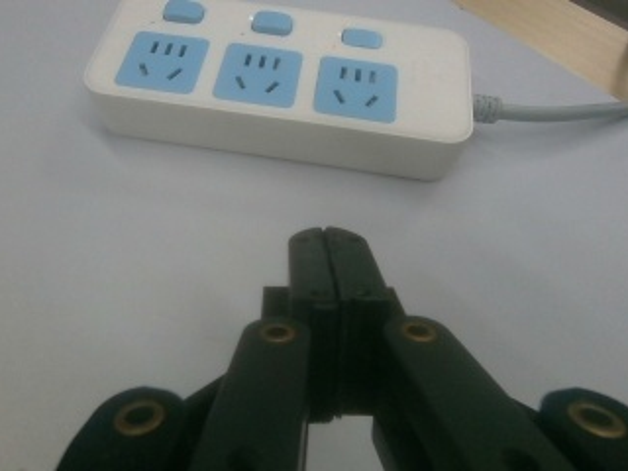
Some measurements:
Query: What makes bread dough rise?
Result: Yeast, usually
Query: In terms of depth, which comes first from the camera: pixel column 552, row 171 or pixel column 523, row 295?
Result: pixel column 523, row 295
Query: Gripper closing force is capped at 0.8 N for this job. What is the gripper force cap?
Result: The closing force is capped at 0.8 N.
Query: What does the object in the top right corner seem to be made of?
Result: It seems to be made of light-coloured wood.
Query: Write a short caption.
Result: A robot gripper faces a white and blue power strip on a pale surface.
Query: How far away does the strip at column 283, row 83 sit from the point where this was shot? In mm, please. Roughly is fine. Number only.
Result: 183
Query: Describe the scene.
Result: A black gripper with its jaws together points across a pale, plain surface. Beyond it lies a white power strip with blue socket panels and blue switches, and a grey cord runs off to the right. Part of a light wooden object shows in the upper right corner.
